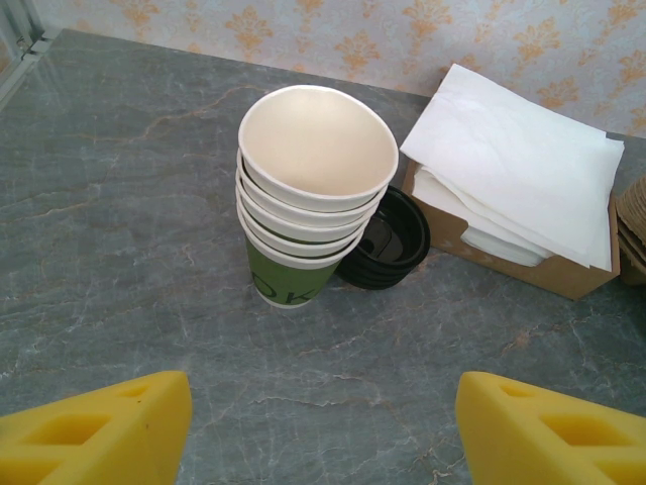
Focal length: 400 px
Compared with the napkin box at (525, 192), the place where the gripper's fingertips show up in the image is lower.
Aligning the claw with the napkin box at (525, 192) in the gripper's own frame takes 20.0 cm to the right and 5.3 cm down.
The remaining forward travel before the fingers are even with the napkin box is 30.9 cm.
